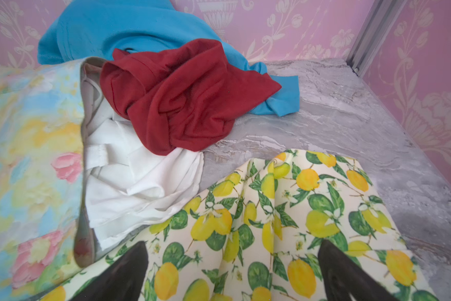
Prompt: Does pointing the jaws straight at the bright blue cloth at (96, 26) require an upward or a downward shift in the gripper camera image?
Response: up

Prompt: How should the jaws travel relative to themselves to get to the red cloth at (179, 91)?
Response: left 62 mm, up 51 mm, forward 164 mm

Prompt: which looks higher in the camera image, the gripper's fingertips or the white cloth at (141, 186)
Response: the white cloth at (141, 186)

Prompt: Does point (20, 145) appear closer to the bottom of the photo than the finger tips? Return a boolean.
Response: false

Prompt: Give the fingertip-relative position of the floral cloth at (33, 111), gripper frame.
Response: left 230 mm, up 34 mm, forward 142 mm

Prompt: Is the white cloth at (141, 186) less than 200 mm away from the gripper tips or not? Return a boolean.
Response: true

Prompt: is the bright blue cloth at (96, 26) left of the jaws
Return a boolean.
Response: true

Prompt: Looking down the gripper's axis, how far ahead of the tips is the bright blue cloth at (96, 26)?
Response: approximately 250 mm

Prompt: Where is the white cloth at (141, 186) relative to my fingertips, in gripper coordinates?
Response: left 93 mm, down 27 mm, forward 88 mm

